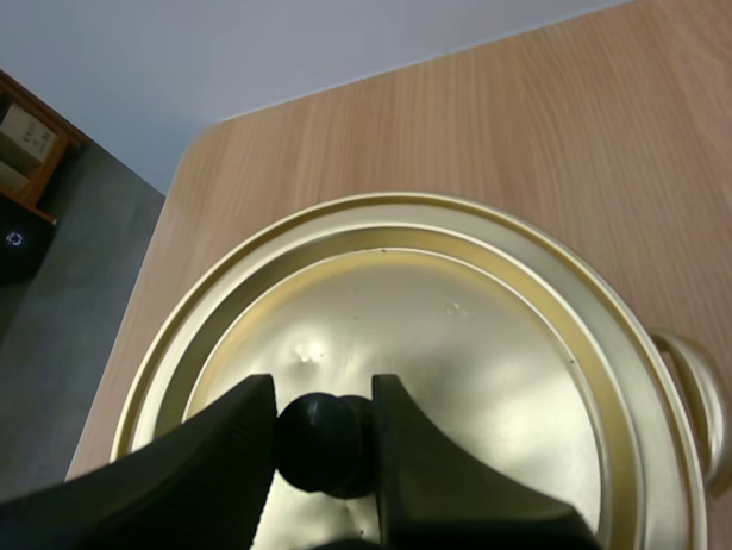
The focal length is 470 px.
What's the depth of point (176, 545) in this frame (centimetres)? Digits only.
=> 6.8
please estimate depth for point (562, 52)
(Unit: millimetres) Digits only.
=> 326
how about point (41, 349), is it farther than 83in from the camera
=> No
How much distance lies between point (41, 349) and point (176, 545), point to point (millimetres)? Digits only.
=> 1958
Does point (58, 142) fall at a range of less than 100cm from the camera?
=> No
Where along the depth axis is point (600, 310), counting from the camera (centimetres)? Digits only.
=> 12.6
